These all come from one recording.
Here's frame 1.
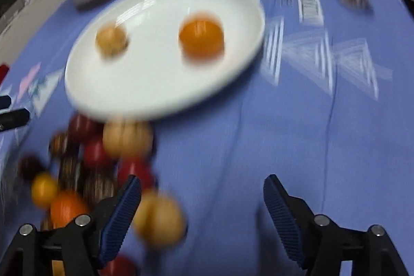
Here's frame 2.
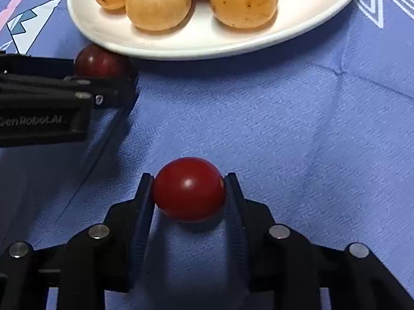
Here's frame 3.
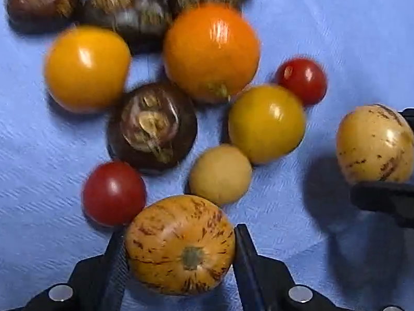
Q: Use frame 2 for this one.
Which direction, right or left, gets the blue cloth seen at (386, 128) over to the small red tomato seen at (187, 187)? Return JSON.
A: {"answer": "left"}
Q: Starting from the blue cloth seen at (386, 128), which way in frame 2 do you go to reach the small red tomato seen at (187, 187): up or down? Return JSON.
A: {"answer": "down"}
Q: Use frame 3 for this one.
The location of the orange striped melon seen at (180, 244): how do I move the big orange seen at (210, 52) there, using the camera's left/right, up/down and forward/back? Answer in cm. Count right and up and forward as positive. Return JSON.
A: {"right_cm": -1, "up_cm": -7, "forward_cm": -3}
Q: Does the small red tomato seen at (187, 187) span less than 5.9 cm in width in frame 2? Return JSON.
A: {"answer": true}
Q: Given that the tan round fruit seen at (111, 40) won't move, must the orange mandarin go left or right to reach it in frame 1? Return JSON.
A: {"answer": "left"}
